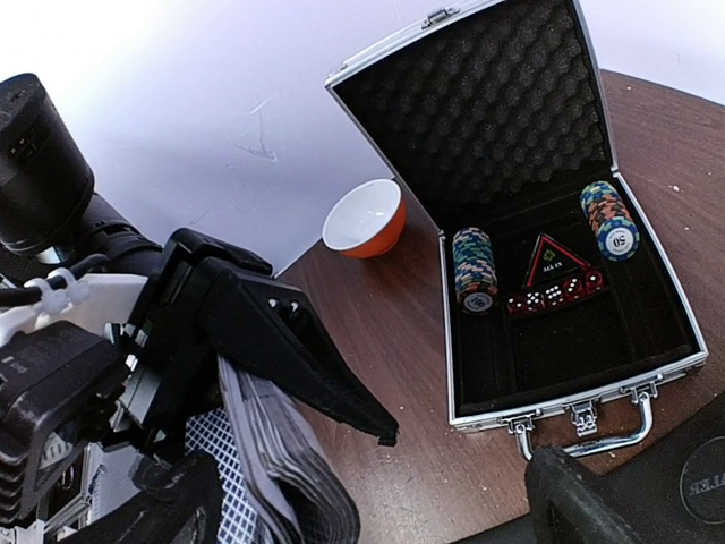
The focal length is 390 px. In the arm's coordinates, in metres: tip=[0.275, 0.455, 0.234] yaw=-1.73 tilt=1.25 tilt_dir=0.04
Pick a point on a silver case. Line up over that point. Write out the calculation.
Silver case: pixel (640, 388)
Going straight down, the gripper lands at: (528, 521)
Error right in the image ≈ 0.105 m
Error up in the image ≈ 0.063 m
Image right, in the arm's axes = (cos(yaw), sin(yaw)) = (cos(-1.73), sin(-1.73)) = (-0.159, -0.987)
Image up, in the arm's axes = (-sin(yaw), cos(yaw)) = (0.987, -0.159)
Move = error right * image right + error up * image up = 0.105 * (-0.159, -0.987) + 0.063 * (0.987, -0.159) = (0.045, -0.114) m
New position = tip + move = (0.275, 0.455) + (0.045, -0.114) = (0.320, 0.341) m
Length of the move = sqrt(0.045^2 + (-0.114)^2) = 0.123 m
Lined up to begin with (within 0.02 m)? 0.123 >= 0.02, so no
